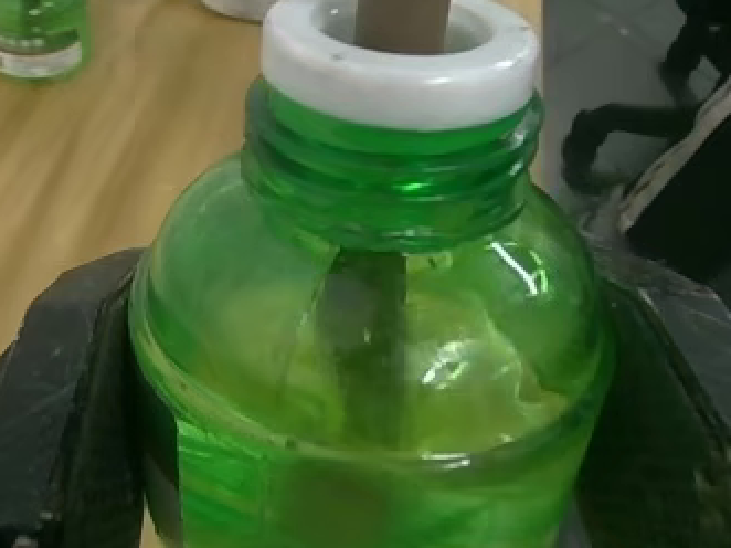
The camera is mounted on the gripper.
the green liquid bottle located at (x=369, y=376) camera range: 7 centimeters
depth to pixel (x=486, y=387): 7 centimeters
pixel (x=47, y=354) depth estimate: 7 centimeters
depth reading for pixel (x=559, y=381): 8 centimeters
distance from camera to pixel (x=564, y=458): 8 centimeters
